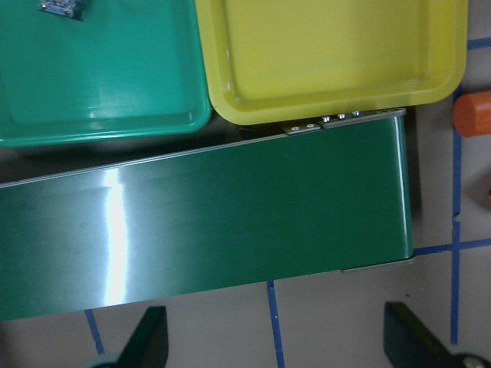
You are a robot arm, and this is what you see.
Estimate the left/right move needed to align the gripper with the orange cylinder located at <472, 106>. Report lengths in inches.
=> right: 8.8 inches
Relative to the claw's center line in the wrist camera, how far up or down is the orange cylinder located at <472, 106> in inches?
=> up: 4.5 inches
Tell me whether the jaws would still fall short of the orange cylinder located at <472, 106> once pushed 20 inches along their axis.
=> no
